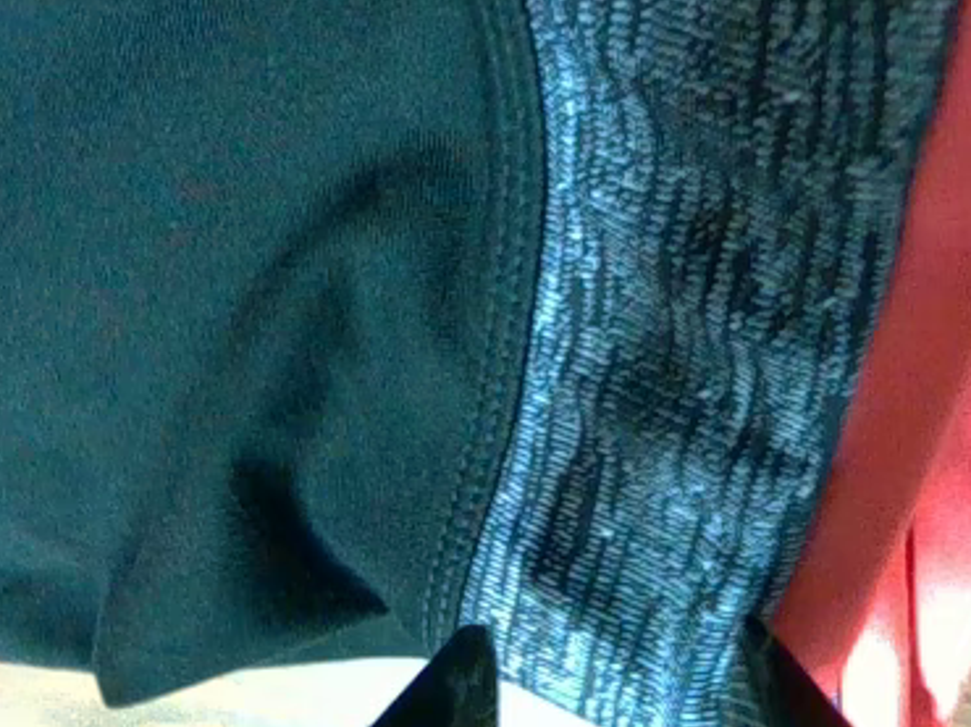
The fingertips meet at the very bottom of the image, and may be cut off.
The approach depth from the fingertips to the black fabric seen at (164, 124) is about 5.4 centimetres.
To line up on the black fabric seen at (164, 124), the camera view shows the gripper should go up.
